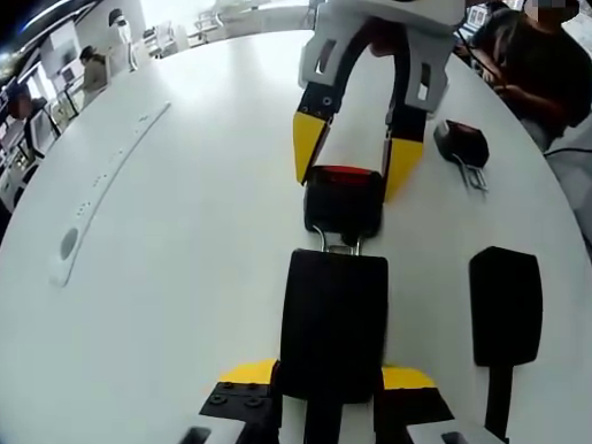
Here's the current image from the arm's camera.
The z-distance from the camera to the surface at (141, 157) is 0.236 meters.
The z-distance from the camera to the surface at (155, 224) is 0.177 meters.
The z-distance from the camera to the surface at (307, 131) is 0.147 meters.
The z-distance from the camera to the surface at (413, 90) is 0.125 meters.
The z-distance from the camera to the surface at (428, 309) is 0.123 meters.
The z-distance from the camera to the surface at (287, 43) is 0.419 meters.
